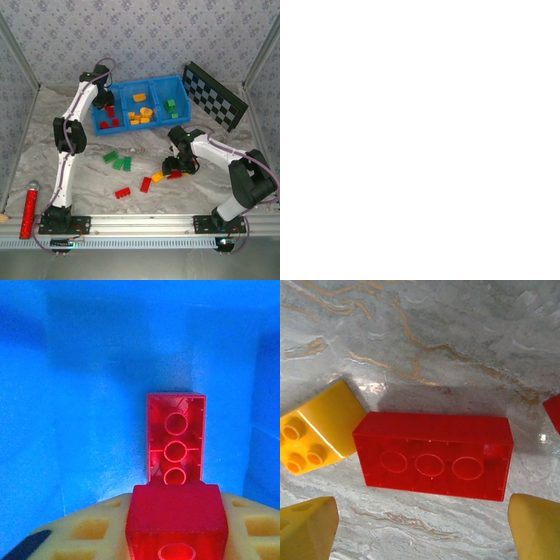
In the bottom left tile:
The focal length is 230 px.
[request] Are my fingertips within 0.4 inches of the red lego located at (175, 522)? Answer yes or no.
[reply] no
